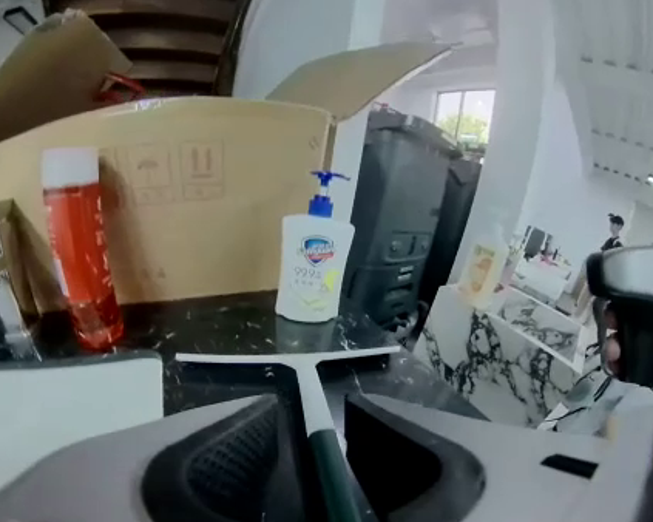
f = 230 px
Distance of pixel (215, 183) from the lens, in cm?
~25.9 cm
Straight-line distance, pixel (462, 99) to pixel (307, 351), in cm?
~487.6 cm
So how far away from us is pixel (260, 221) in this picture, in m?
~0.314 m
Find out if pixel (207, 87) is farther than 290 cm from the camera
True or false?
False
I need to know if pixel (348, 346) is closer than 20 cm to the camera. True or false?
False
